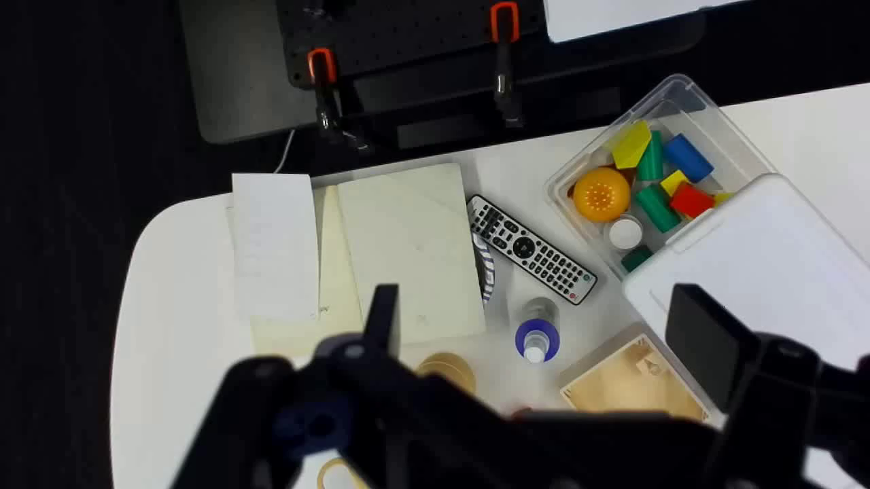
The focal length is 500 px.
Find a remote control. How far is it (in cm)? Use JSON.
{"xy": [512, 238], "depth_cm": 69.1}
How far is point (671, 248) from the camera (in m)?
0.554
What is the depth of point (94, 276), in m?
1.607
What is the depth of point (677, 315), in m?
0.155
